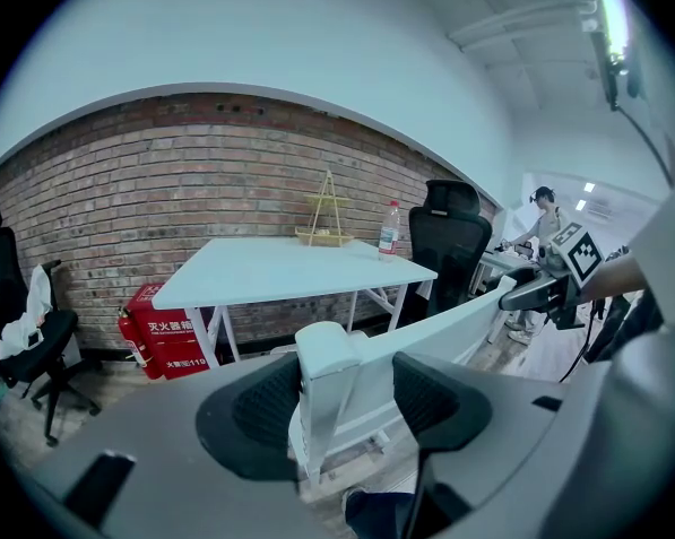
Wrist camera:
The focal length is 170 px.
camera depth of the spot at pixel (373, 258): 65.8 centimetres
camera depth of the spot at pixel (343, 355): 7.2 centimetres
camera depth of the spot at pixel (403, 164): 102.3 centimetres
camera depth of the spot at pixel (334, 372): 6.9 centimetres
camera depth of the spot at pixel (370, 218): 106.1 centimetres
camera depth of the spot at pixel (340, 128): 78.1 centimetres
